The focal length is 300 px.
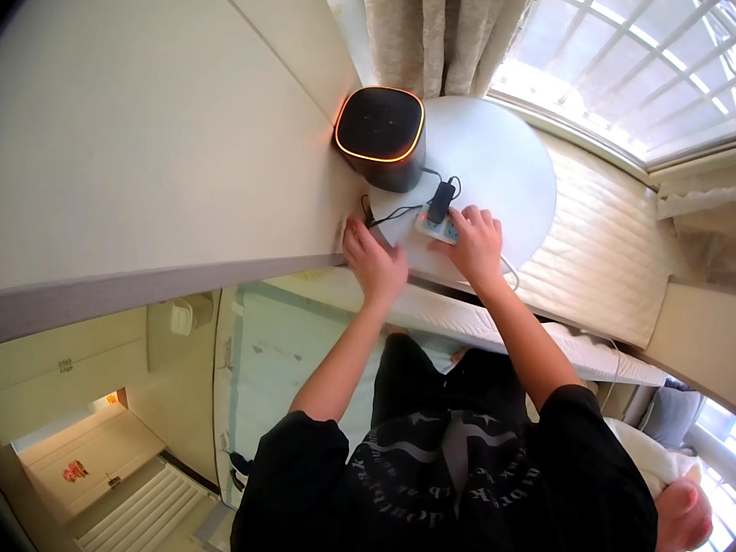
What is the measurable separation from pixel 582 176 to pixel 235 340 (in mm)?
1749

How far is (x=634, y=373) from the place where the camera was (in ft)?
2.051

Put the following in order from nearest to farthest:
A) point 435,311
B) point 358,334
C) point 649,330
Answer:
point 358,334
point 435,311
point 649,330

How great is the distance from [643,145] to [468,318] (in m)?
1.008

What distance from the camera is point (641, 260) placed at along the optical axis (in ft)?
2.350

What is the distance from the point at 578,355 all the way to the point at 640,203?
0.635 metres

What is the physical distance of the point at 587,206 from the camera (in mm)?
743

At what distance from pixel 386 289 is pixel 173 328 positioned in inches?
75.51

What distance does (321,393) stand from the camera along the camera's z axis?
1.407 ft

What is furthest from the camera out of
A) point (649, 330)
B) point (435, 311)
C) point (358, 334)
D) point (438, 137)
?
point (649, 330)

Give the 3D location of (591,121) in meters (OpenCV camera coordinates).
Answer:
(0.806, -0.564, 0.732)

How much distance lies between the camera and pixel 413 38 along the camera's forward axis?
16.07 inches

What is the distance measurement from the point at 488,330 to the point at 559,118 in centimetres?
66.2

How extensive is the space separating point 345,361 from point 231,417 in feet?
5.076

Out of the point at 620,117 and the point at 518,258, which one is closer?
the point at 518,258

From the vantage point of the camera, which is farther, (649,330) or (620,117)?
(649,330)

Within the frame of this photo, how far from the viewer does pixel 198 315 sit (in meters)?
1.804

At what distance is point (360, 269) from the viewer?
20.49 inches

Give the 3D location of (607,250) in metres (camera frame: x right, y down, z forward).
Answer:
(0.798, -0.082, 0.745)

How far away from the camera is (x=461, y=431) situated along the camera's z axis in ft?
1.142

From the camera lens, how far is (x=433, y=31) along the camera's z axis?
340 mm

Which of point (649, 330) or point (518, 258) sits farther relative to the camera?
point (649, 330)

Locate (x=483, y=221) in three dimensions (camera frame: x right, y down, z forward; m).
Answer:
(0.197, -0.094, 0.474)
